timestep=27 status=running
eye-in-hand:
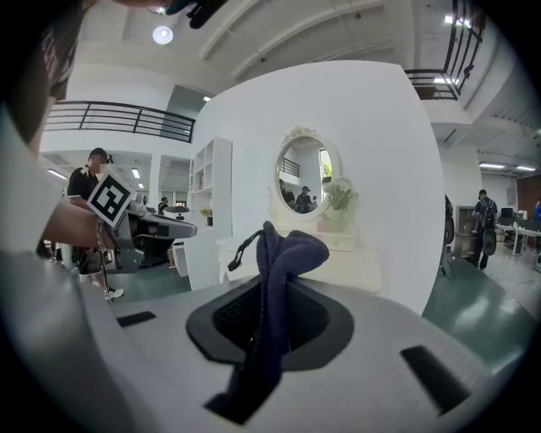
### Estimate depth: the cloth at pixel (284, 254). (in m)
0.10

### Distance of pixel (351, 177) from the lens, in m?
0.68

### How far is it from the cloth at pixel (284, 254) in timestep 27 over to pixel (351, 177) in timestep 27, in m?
0.79

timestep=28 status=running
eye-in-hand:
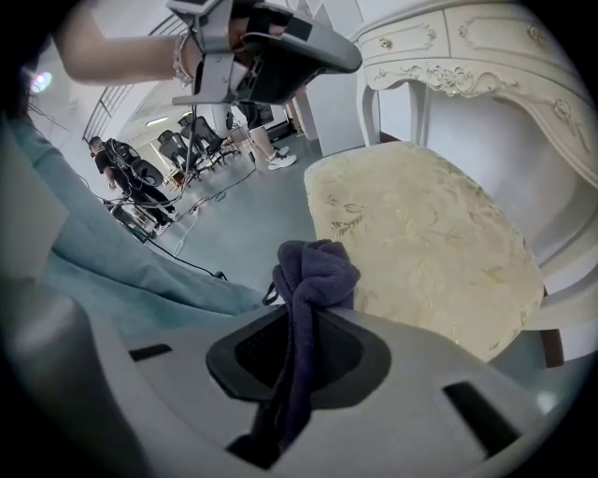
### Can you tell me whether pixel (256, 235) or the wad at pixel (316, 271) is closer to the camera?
wad at pixel (316, 271)

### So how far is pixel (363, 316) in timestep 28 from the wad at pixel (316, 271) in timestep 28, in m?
0.05

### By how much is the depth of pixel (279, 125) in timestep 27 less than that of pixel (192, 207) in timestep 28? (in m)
0.49

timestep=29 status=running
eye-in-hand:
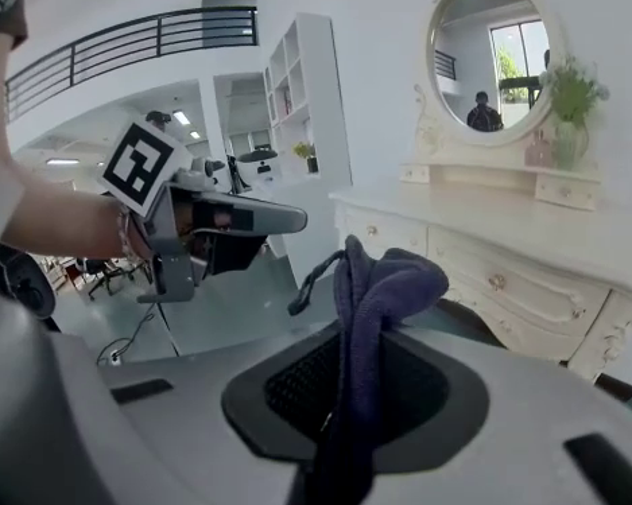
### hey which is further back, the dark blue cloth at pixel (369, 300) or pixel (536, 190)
pixel (536, 190)

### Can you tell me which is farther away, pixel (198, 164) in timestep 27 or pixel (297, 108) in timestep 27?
pixel (198, 164) in timestep 27

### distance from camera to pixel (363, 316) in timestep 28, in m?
0.08

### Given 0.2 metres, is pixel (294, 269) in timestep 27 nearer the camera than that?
Yes

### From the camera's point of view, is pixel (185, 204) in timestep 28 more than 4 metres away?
No

